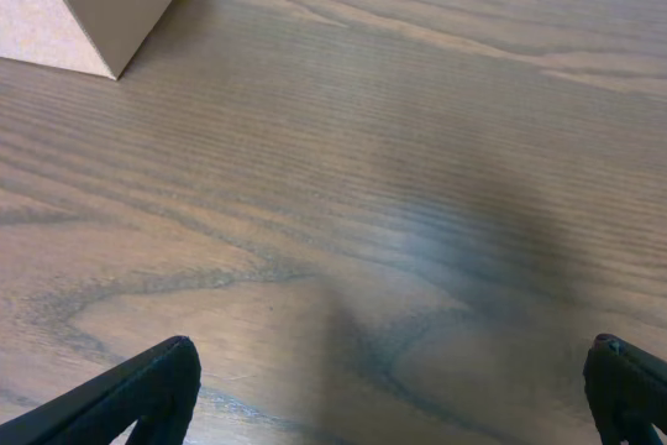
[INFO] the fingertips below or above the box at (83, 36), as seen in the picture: Below.
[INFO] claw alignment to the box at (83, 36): 16.2 centimeters to the left, then 7.3 centimeters up.
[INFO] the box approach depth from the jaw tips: 15.7 centimeters.
